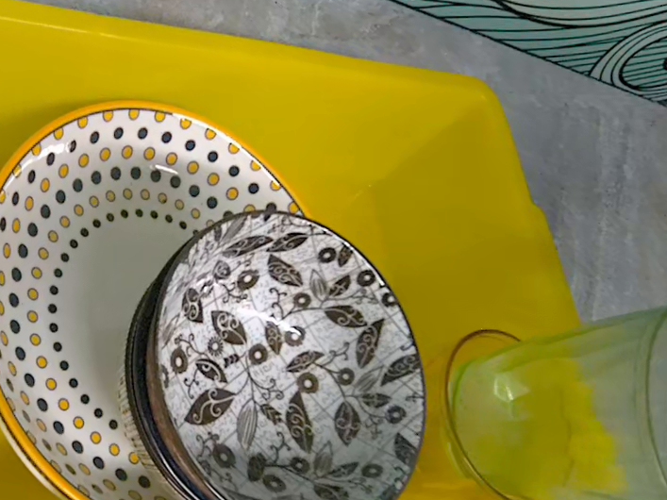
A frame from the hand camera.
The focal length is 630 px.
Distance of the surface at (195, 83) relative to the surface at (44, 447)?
188 millimeters
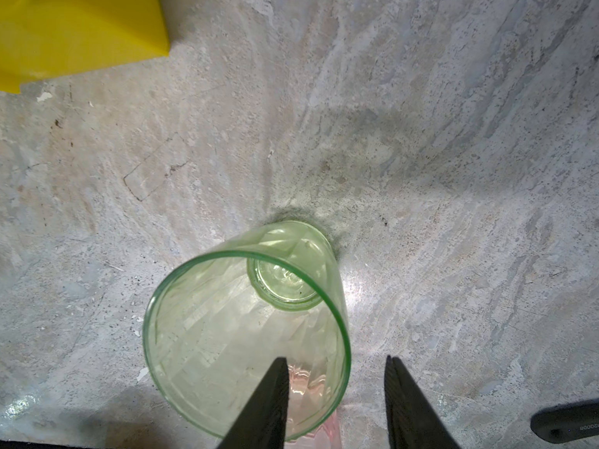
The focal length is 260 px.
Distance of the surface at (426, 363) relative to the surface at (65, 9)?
268 millimeters
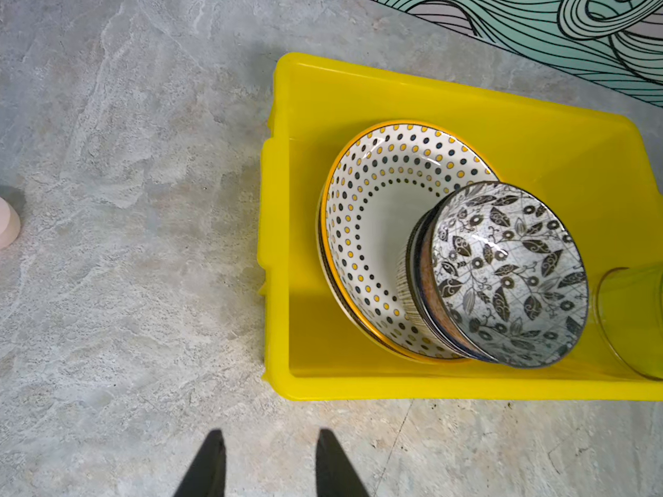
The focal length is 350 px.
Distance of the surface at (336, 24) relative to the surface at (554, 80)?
320 millimeters
